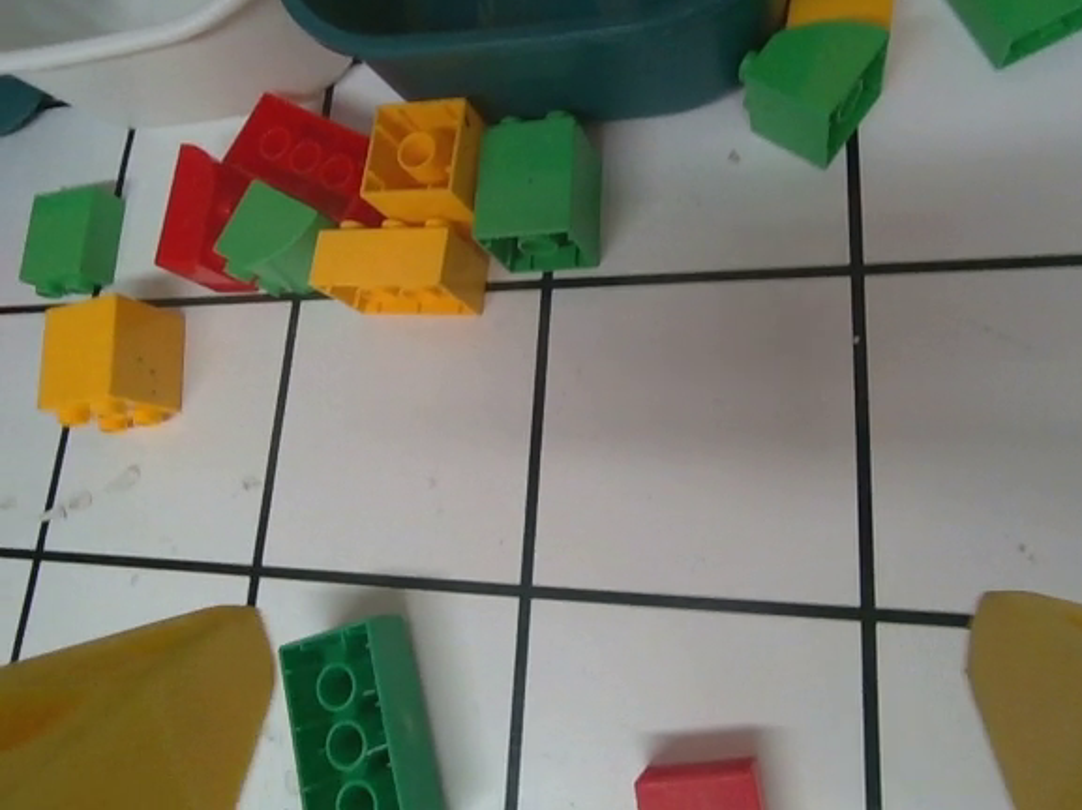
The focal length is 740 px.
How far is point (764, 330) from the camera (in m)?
0.228
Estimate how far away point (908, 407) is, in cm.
21.1
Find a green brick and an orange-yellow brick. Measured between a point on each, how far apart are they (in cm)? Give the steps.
Green brick: at (539, 167), depth ≈ 22.6 cm
Orange-yellow brick: at (109, 349), depth ≈ 25.5 cm
Difference across the image ≈ 16.1 cm
Depth difference = 25.5 − 22.6 = 2.9 cm
Distance = √(difference across the image² + depth difference²) = √(16.1² + 2.9²) = 16.4 cm
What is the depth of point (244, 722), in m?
0.088
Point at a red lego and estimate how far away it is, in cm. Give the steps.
Position in the image: (681, 782)
Opposite edges: (636, 783), (758, 783)
Size in pixels = 758 − 636 = 122 px
True size ≈ 3.1 cm
Distance from the camera = focal length × true size / size in pixels = 740 × 3.1 / 122 = 18.8 cm
